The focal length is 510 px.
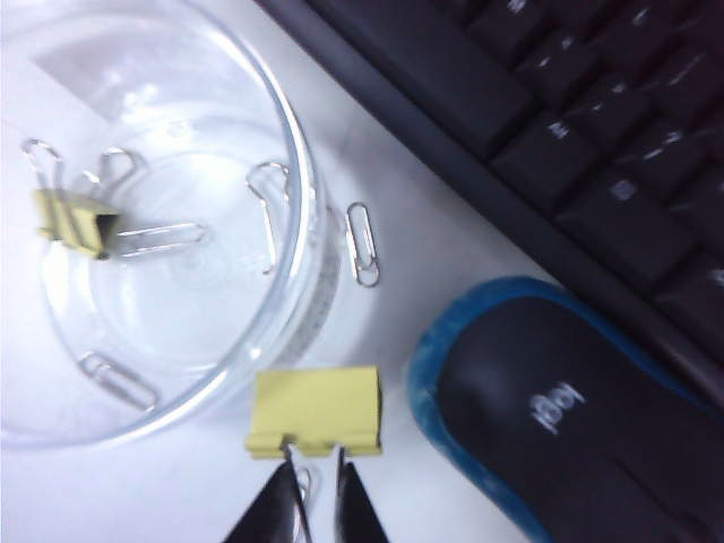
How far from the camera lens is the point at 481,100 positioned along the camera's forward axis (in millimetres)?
144

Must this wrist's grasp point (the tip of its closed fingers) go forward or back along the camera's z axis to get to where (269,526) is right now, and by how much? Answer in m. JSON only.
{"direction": "back", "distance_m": 0.018}

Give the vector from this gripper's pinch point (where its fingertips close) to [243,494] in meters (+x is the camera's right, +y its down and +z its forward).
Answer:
(-0.029, 0.031, 0.060)

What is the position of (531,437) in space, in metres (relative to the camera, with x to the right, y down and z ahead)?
(0.037, 0.039, 0.119)

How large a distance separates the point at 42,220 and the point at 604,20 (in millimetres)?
181

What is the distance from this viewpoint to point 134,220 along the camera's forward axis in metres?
0.168

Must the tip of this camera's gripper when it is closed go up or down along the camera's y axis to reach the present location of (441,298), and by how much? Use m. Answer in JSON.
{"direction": "up", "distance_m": 0.028}

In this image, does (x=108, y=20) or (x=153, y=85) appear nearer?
(x=108, y=20)

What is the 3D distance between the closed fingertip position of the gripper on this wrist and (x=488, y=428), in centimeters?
4.6

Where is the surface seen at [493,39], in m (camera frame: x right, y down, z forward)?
(0.035, -0.065, 0.145)

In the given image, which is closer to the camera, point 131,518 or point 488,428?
point 488,428

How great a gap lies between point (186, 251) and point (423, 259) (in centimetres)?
7.6

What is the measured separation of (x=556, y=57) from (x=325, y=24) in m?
0.067

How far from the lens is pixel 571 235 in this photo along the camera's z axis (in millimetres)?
143

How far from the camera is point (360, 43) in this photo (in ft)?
0.502

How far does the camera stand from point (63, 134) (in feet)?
0.571

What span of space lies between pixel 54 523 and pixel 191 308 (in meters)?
0.077

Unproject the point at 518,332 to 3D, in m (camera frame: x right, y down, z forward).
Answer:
(0.037, 0.015, 0.127)

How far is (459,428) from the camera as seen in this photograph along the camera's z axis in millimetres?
127

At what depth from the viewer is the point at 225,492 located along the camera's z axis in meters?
0.156

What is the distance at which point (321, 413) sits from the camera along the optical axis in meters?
0.097

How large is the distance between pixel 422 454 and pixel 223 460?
6.0 centimetres

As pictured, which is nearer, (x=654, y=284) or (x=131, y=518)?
(x=654, y=284)

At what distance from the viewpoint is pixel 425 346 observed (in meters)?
0.141

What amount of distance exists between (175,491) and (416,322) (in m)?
0.089
